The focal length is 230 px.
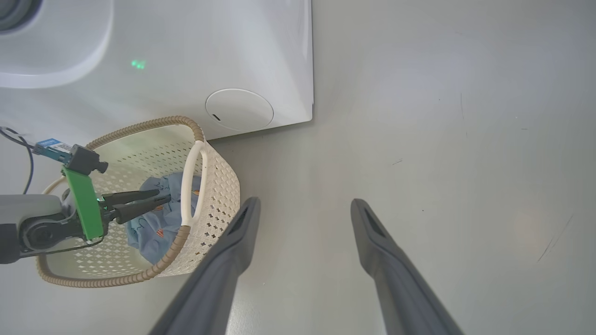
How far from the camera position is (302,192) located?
1.192ft

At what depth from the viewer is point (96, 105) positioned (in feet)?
1.122

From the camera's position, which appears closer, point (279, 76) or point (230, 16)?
point (230, 16)

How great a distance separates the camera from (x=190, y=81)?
30.3cm

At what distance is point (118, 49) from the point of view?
253mm

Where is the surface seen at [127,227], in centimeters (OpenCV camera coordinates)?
(-28.9, 10.4, 37.3)

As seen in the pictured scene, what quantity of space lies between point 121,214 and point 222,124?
0.669ft

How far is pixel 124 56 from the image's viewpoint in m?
0.262

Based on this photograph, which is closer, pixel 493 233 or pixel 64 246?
pixel 493 233

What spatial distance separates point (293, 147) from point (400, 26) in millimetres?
316

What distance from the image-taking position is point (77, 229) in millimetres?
267

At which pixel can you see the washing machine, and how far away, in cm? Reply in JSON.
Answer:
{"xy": [186, 47], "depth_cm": 25.6}

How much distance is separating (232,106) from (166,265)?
236mm

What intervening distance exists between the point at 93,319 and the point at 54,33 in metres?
0.488

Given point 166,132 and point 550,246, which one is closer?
point 550,246

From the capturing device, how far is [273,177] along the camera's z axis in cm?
39.3

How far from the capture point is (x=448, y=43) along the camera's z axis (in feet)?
1.259

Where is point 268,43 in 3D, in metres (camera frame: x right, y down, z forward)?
(-0.034, -0.139, 0.256)
